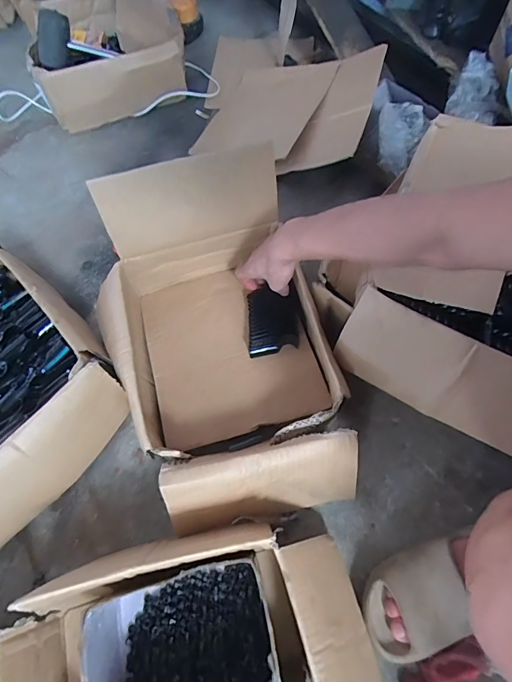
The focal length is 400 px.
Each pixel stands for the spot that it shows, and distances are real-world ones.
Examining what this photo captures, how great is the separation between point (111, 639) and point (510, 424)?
57.9 centimetres

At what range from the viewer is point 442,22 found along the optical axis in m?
0.789

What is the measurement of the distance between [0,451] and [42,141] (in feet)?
2.638

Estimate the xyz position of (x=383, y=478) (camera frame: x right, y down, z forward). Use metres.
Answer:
(0.197, 0.213, 0.626)

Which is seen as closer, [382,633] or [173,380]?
[382,633]

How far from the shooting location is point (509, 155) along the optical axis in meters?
0.535

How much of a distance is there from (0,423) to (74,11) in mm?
1139

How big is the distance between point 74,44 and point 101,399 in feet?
2.909

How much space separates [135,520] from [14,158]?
2.907ft

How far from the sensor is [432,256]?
15.75 inches

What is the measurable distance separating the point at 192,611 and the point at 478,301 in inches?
20.92

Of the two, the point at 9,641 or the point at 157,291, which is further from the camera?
the point at 157,291

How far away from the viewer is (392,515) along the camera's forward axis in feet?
1.972

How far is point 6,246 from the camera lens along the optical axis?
844 mm

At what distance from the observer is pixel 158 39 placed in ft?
3.291

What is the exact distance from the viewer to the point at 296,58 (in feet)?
3.455

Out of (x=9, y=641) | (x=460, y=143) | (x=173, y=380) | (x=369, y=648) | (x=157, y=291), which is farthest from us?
(x=157, y=291)

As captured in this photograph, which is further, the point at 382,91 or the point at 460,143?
the point at 382,91

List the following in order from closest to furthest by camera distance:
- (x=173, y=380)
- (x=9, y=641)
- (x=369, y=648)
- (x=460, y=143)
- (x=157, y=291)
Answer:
(x=9, y=641)
(x=369, y=648)
(x=460, y=143)
(x=173, y=380)
(x=157, y=291)

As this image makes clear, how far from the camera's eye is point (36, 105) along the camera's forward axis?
101.8cm

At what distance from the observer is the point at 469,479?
0.623 metres

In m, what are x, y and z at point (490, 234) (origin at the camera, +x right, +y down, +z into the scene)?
(0.195, -0.089, 0.336)

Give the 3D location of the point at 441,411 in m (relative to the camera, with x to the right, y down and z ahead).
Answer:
(0.250, 0.095, 0.545)
